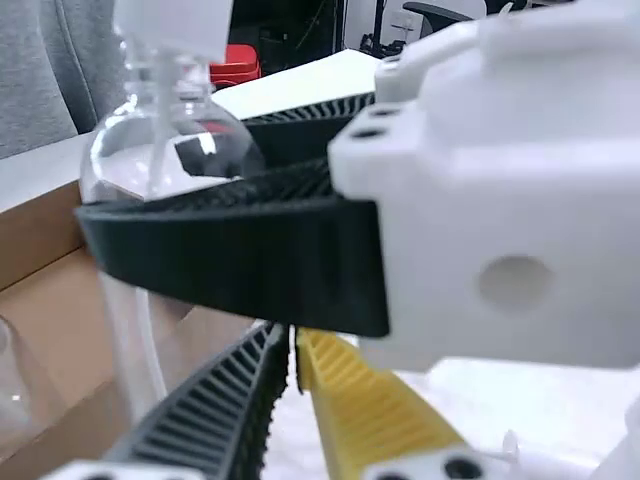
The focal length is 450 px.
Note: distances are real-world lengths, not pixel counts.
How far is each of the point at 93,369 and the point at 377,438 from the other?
0.221 meters

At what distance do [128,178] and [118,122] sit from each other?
0.014 meters

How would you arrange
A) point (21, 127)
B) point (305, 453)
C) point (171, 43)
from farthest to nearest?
point (21, 127)
point (305, 453)
point (171, 43)

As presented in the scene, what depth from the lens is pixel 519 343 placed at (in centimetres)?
7.1

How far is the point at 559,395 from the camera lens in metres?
0.231

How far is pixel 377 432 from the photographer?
91mm

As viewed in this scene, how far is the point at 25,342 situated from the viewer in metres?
0.272

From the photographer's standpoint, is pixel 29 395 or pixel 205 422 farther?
pixel 29 395

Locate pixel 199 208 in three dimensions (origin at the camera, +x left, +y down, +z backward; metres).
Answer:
(0.021, -0.006, -0.078)

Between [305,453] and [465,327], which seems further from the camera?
[305,453]

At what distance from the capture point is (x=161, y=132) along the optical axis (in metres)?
0.105

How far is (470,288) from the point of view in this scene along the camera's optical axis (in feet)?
0.230

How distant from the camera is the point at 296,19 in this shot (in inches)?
80.14

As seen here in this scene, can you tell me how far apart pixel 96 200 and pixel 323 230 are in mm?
59

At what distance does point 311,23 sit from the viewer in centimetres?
203.4

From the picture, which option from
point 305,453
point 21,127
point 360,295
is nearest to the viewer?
point 360,295

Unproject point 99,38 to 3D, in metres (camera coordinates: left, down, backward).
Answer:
(0.240, -0.220, -0.490)

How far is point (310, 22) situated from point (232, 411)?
218.8 centimetres

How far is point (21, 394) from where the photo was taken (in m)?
0.245

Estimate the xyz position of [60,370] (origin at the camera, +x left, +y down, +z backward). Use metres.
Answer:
(0.148, 0.073, -0.257)

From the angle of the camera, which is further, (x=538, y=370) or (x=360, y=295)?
(x=538, y=370)

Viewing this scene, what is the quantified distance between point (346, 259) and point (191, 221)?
0.027 metres

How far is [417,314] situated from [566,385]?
206mm
